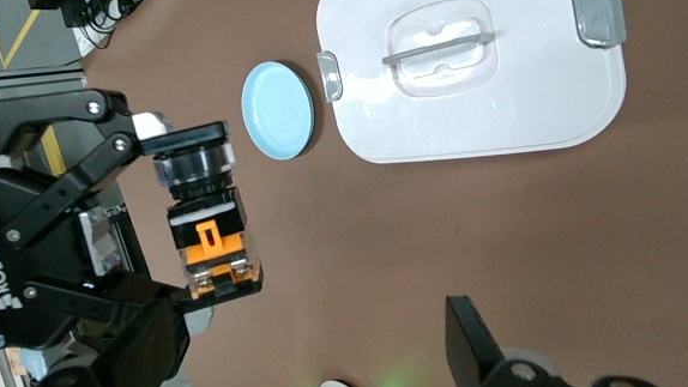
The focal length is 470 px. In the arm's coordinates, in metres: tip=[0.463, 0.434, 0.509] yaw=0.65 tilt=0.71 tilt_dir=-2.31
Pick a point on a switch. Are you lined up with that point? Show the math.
Switch: at (207, 236)
Where the gripper would land if it went straight down: (569, 130)
Offset right in the picture ≈ -0.063 m
Offset up in the picture ≈ 0.006 m (as if seen from straight overhead; perspective puts the point's pixel below the landing spot)
Picture right, in the arm's axes = (cos(yaw), sin(yaw)) = (cos(0.65), sin(0.65)) = (0.796, 0.605)
Picture up, in the arm's axes = (-sin(yaw), cos(yaw)) = (-0.605, 0.796)
Move = offset right × picture right + offset up × picture up = -0.063 × (0.796, 0.605) + 0.006 × (-0.605, 0.796) = (-0.054, -0.033) m
Goal = tip + move = (0.463, 0.434) + (-0.054, -0.033) = (0.409, 0.401) m
Length of the move = √((-0.054)² + (-0.033)²) = 0.063 m
Lined up (within 0.02 m)? 0.063 ≥ 0.02, so no
